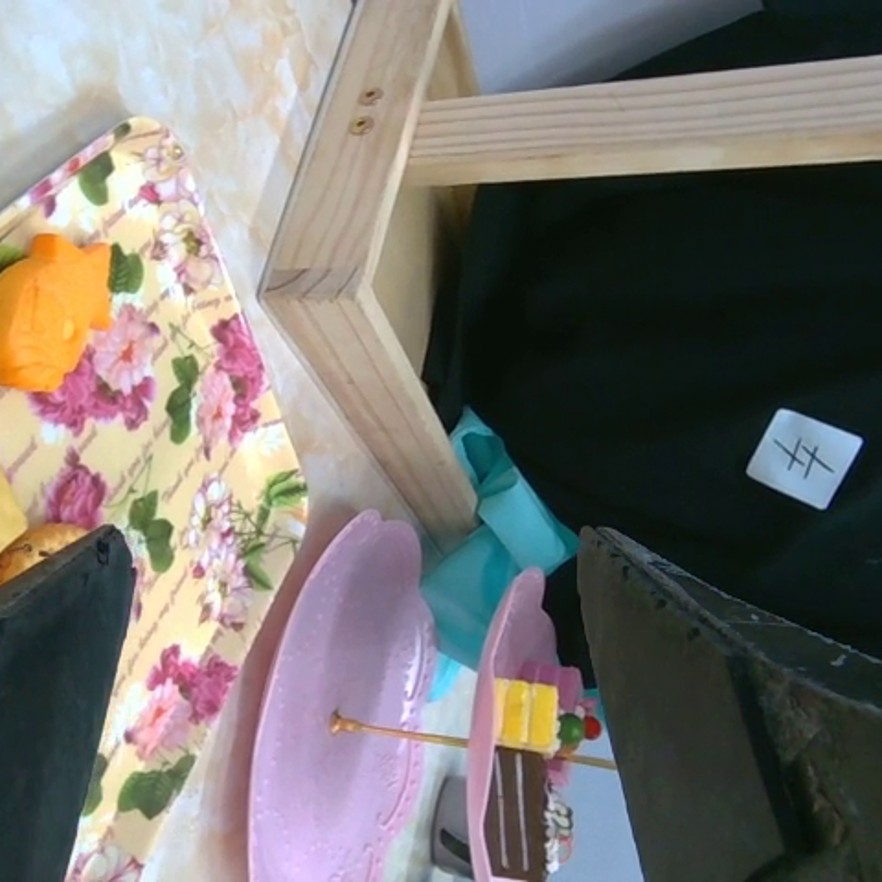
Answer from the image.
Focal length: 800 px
If one arm comes in from the left edge of the photo and another from the right, which arm is farther from the floral tray seen at 147,451, right or left? Right
Is the floral tray seen at 147,451's pixel x-coordinate greater than half the image width? No
